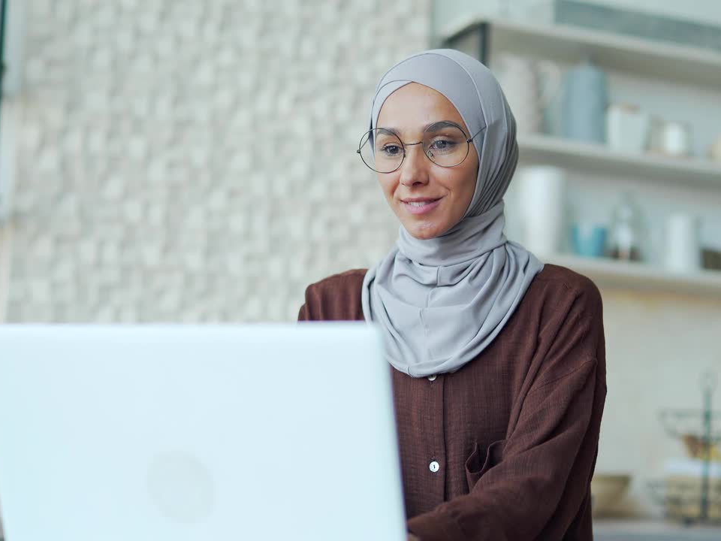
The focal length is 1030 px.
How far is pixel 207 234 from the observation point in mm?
2460

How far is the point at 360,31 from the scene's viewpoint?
2.62 meters

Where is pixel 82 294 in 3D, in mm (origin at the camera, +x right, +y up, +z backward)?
(-632, -54, -2338)

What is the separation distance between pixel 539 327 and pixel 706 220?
2081mm

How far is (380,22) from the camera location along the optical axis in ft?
8.65

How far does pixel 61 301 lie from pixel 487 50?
1.21 meters

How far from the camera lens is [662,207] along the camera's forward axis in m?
2.94

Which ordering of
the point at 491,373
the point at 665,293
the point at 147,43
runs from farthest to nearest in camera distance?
the point at 665,293, the point at 147,43, the point at 491,373

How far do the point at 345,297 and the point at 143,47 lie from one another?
145 centimetres

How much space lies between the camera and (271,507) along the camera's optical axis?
24.4 inches

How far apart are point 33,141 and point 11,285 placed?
0.33 m

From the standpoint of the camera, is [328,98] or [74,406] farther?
[328,98]

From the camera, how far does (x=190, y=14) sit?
2496 mm

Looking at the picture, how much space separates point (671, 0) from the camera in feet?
9.80

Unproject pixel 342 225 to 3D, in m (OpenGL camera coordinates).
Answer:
(-0.04, 0.11, -2.57)

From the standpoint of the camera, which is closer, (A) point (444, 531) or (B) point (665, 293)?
(A) point (444, 531)

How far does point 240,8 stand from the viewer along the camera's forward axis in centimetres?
254

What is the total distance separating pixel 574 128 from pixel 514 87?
0.21m

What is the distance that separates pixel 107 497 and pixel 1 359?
0.43ft

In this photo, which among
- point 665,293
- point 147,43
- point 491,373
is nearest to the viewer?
point 491,373

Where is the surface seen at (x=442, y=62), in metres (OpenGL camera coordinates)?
(0.09, 0.22, -1.11)

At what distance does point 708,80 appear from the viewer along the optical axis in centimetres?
299

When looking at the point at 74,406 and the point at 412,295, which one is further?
the point at 412,295
